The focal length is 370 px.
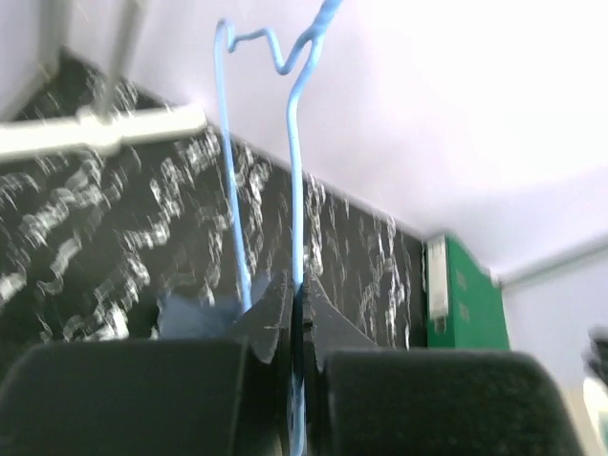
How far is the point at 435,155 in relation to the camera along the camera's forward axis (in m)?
0.728

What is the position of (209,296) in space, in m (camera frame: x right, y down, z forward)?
(-0.141, 0.104, 0.559)

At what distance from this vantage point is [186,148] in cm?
67.1

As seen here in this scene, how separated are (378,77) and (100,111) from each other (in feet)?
1.400

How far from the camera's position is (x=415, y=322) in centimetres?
78.2

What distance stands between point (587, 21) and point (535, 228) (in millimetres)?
495

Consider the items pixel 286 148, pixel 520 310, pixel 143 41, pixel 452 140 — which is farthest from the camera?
pixel 520 310

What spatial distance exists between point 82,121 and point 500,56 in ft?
2.113

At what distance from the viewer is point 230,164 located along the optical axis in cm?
68.2

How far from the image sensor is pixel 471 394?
3.4 cm

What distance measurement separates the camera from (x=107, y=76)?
1.598 feet

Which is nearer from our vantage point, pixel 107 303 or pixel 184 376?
pixel 184 376

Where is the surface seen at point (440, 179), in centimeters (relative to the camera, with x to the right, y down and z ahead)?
(28.6, -10.2, 78.0)

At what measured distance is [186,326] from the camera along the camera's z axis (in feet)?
1.637

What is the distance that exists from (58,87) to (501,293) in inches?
46.59

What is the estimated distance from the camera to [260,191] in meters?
0.719

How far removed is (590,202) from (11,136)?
1052mm

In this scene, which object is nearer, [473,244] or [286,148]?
[286,148]

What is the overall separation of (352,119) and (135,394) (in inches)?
27.00

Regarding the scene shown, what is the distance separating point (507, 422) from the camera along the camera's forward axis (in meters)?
0.033

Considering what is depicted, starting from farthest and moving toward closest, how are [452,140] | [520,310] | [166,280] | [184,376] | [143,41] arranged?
1. [520,310]
2. [452,140]
3. [143,41]
4. [166,280]
5. [184,376]

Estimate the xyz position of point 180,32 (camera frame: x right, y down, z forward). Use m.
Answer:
(-0.192, -0.305, 0.577)

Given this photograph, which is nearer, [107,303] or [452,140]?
[107,303]
